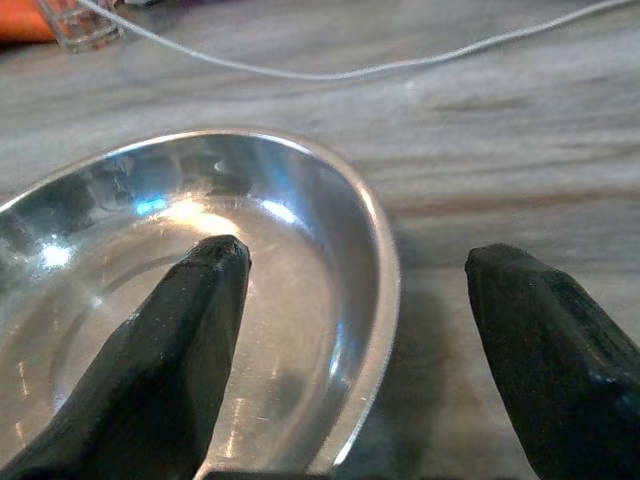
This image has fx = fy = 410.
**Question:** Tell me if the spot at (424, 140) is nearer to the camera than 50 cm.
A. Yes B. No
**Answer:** A.

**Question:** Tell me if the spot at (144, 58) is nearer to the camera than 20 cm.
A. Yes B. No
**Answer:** B.

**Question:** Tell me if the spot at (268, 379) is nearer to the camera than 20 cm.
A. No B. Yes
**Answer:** B.

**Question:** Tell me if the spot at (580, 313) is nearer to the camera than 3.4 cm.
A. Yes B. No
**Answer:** B.

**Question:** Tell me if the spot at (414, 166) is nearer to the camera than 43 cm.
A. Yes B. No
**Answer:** A.

